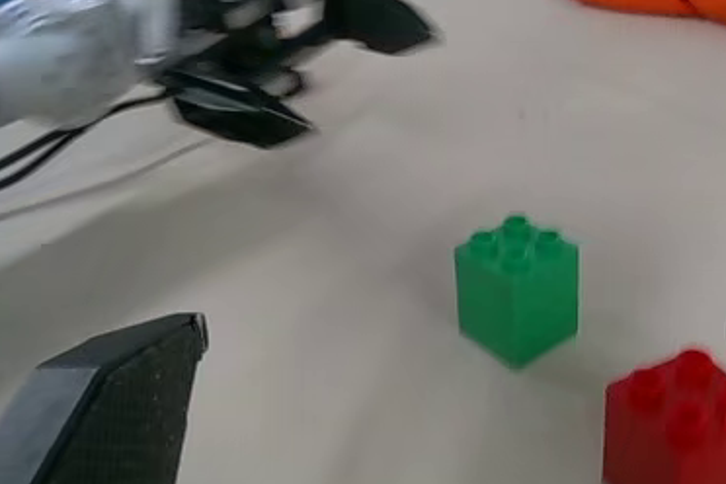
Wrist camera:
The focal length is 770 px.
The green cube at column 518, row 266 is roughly 1.7 inches across.
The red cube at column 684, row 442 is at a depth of 7.3 inches.
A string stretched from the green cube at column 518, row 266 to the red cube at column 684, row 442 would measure 3.5 inches.
